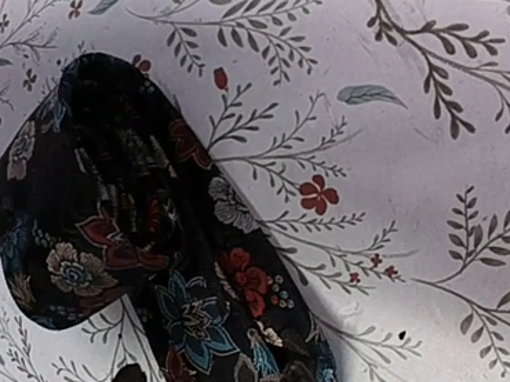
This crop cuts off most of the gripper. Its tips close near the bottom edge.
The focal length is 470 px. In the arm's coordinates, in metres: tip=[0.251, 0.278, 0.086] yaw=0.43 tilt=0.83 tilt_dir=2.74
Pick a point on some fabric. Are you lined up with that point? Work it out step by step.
Fabric: pixel (124, 210)
Where the gripper would land if lowered vertically: (338, 309)
Gap right in the image ≈ -0.057 m
Gap up in the image ≈ 0.037 m
Image right, in the arm's axes = (cos(yaw), sin(yaw)) = (cos(0.43), sin(0.43)) = (0.909, 0.417)
Image up, in the arm's axes = (-sin(yaw), cos(yaw)) = (-0.417, 0.909)
Move = gap right × image right + gap up × image up = -0.057 × (0.909, 0.417) + 0.037 × (-0.417, 0.909) = (-0.067, 0.010) m
Goal = tip + move = (0.251, 0.278) + (-0.067, 0.010) = (0.184, 0.288) m
Length of the move = √((-0.067)² + 0.010²) = 0.068 m
Lined up (within 0.02 m)? 0.068 ≥ 0.02, so no
